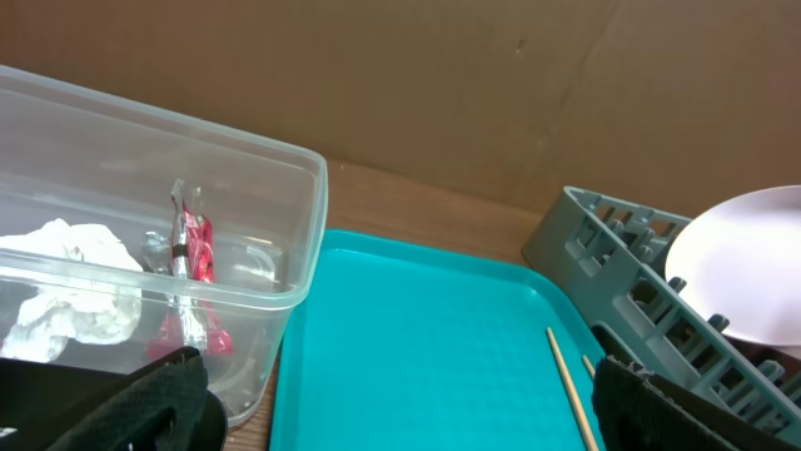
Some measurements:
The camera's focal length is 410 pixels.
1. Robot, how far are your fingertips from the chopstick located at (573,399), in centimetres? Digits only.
30.6
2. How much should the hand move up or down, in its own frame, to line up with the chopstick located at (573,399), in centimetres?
down 20.7
